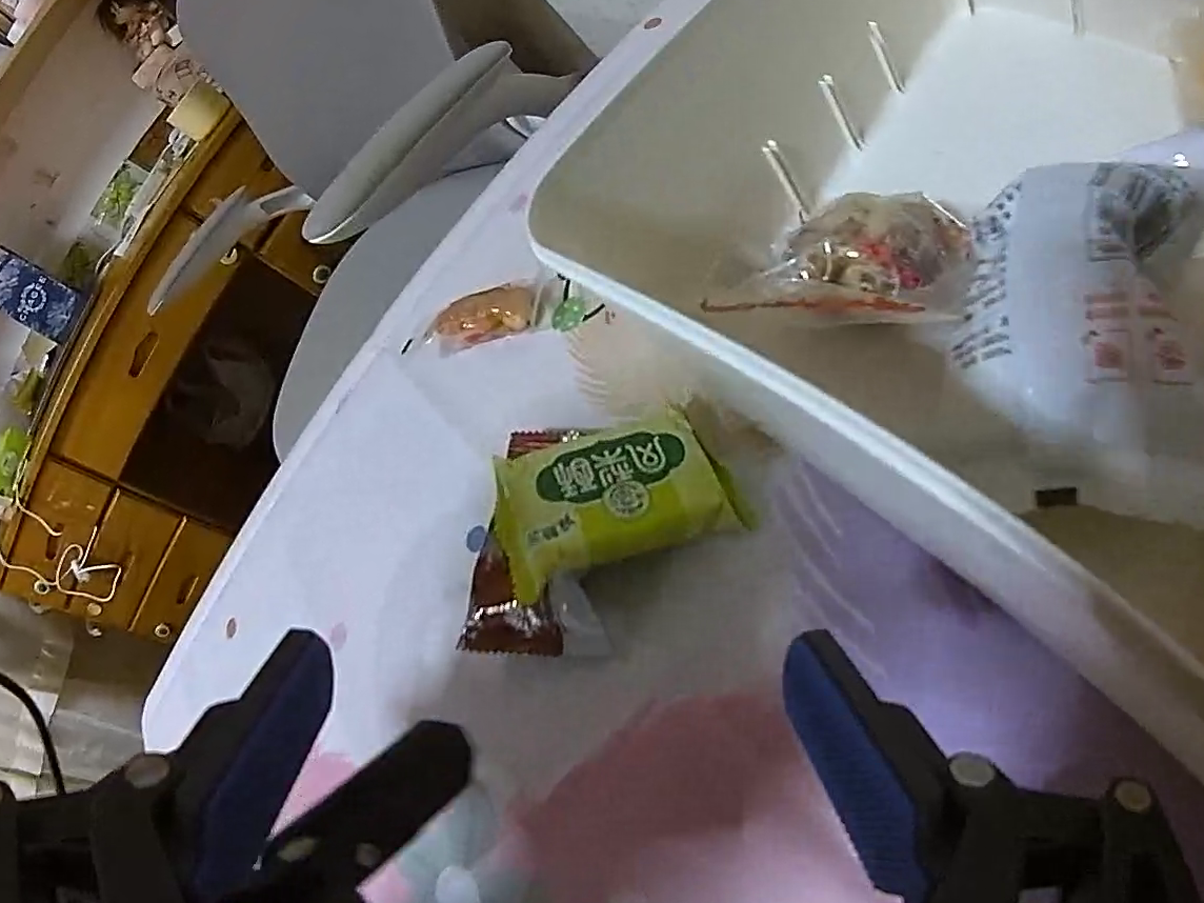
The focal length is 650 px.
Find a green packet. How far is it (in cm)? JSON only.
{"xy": [598, 498], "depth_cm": 18.2}
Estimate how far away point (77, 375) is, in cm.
87.0
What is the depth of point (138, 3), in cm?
87.4
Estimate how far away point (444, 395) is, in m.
0.294
